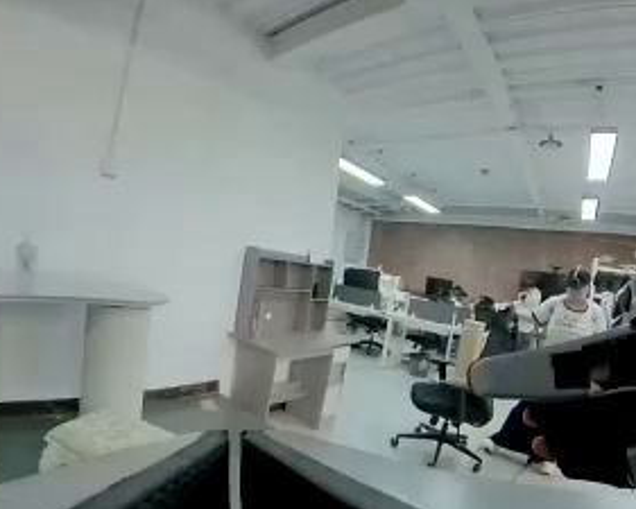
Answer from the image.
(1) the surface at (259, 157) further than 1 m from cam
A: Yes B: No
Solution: A: Yes
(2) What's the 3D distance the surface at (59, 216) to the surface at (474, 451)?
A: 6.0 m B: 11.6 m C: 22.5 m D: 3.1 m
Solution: D: 3.1 m
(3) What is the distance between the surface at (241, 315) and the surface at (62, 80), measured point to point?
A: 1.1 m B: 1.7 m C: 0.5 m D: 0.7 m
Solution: B: 1.7 m
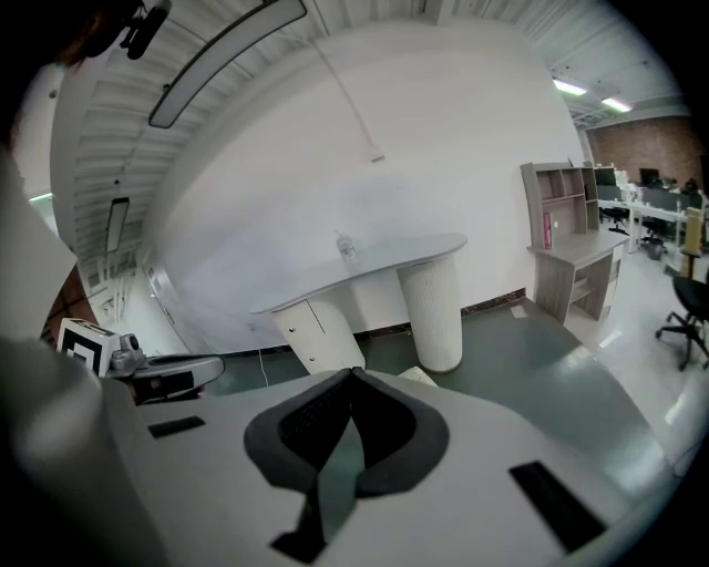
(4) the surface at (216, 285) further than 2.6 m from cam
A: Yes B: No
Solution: B: No
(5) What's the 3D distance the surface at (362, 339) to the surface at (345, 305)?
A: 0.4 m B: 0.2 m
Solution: A: 0.4 m
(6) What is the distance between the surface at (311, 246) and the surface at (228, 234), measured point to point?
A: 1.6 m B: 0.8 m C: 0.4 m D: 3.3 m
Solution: B: 0.8 m
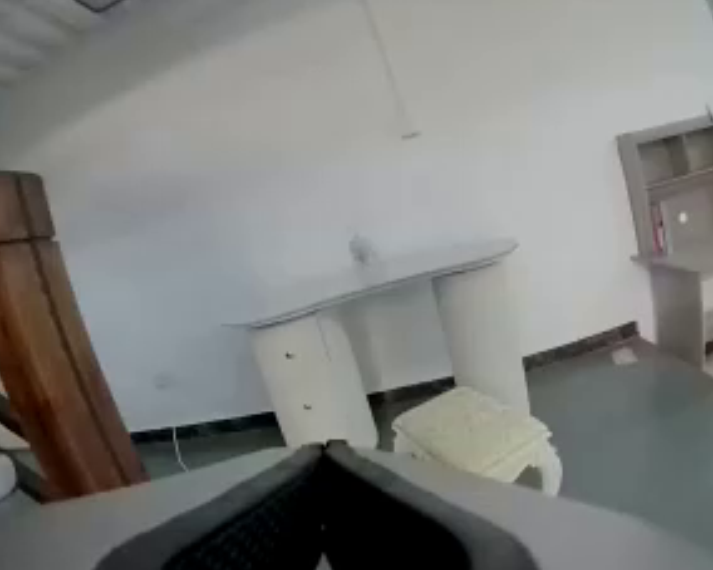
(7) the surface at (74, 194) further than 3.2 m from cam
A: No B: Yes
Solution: A: No
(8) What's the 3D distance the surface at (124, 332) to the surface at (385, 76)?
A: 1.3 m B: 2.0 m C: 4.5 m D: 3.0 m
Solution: B: 2.0 m
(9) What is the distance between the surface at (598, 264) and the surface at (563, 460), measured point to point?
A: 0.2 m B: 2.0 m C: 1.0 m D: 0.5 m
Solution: C: 1.0 m
